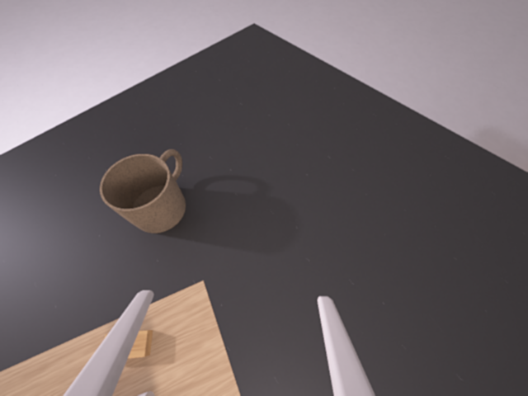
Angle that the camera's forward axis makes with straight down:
28 degrees
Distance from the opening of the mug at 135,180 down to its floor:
0.082 m
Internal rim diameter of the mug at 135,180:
0.087 m
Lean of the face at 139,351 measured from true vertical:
90 degrees
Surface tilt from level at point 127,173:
89 degrees
